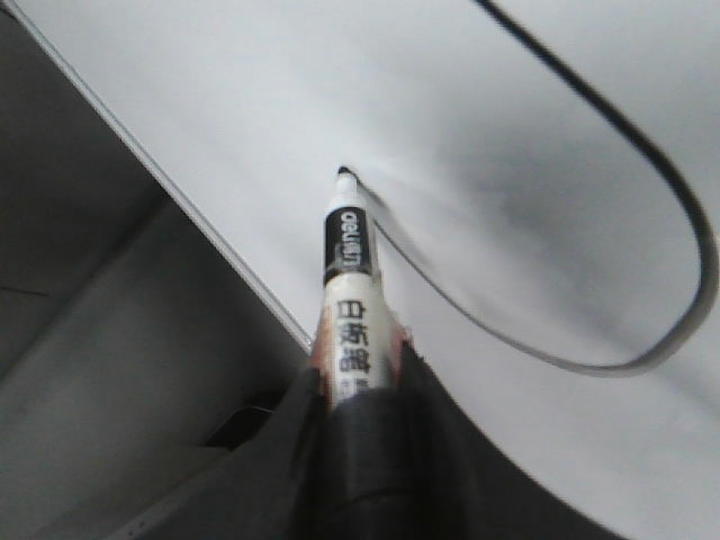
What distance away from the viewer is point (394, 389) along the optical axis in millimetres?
100

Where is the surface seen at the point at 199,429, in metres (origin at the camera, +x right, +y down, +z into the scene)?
(-0.307, 0.337, 1.090)

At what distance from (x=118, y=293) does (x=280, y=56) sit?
45.54 inches

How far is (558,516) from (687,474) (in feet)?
0.314

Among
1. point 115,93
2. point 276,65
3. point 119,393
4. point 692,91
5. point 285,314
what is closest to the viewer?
point 692,91

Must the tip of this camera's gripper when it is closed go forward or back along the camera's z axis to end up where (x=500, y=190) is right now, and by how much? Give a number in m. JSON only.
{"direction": "forward", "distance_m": 0.020}

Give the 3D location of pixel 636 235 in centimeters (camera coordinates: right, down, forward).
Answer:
(5.7, -0.4, 11.4)

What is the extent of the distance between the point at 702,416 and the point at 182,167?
288 millimetres

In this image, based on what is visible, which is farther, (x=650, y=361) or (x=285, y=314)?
(x=285, y=314)

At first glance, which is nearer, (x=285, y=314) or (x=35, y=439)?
(x=285, y=314)

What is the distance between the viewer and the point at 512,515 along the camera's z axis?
0.212 feet

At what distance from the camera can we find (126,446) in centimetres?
110.7

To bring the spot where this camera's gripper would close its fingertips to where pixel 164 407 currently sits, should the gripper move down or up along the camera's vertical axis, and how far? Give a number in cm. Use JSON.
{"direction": "down", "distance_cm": 27.1}

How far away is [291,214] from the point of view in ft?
0.792

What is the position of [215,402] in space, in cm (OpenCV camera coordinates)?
(-27.9, 28.7, 110.2)

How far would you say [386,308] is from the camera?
0.134 meters

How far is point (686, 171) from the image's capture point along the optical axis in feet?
0.327

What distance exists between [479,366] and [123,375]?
1129 mm

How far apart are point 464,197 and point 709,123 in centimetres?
6.3

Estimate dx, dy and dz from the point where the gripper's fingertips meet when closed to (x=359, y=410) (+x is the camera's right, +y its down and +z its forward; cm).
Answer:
(-0.3, -0.6, -2.4)

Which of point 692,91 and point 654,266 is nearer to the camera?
point 692,91

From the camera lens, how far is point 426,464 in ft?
0.252

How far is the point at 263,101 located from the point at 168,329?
105.3 cm

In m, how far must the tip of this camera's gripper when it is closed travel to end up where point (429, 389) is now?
0.026

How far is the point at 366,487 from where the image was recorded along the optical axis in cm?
7.1

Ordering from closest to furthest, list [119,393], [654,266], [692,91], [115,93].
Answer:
1. [692,91]
2. [654,266]
3. [115,93]
4. [119,393]

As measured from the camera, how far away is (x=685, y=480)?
0.138m
